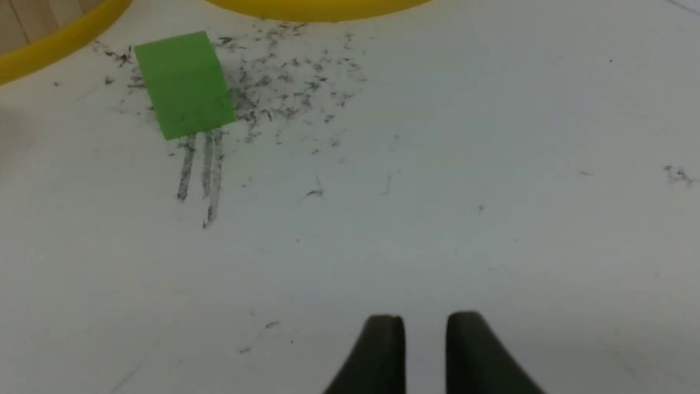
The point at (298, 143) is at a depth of 33.7 cm.
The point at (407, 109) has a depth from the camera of 35.0 cm.
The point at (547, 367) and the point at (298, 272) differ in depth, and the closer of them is the point at (547, 367).
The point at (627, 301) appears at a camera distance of 25.5 cm.
